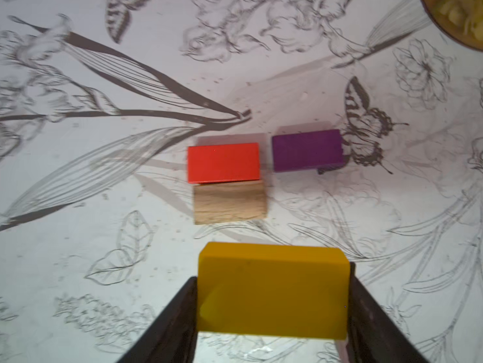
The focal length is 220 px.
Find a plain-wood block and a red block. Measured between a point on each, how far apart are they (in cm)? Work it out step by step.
Plain-wood block: at (225, 202), depth ≈ 18.1 cm
Red block: at (223, 162), depth ≈ 18.4 cm
Gap in the image plane ≈ 3.0 cm
Depth gap = 18.4 − 18.1 = 0.3 cm
Distance = √(gap in the image plane² + depth gap²) = √(3.0² + 0.3²) = 3.0 cm
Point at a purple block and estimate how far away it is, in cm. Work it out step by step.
Location: (307, 150)
Edge pixels: (272, 154), (341, 147)
Size in the image = √((341 − 272)² + (154 − 147)²) = 69 px
Real size ≈ 5.8 cm
Distance = focal length × real size / size in the image = 220 × 5.8 / 69 = 18.5 cm
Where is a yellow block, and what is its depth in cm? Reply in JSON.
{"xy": [271, 290], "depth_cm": 8.8}
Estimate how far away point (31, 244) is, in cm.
19.2
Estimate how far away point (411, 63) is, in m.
0.210
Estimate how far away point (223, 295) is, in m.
0.089
